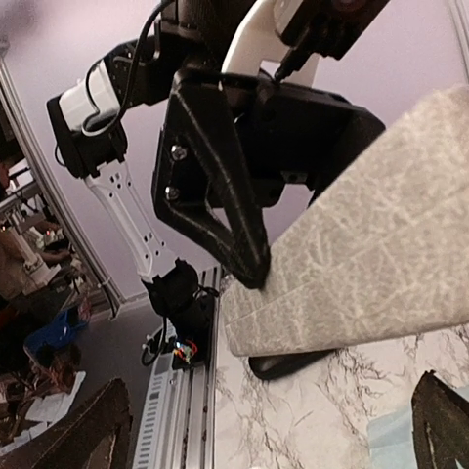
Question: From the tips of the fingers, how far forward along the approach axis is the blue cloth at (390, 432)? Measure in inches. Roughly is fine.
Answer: approx. 5 in

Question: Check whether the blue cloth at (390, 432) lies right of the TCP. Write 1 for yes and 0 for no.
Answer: 1

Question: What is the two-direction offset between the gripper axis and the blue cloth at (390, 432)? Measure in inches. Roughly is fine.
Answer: right by 5 in; down by 10 in

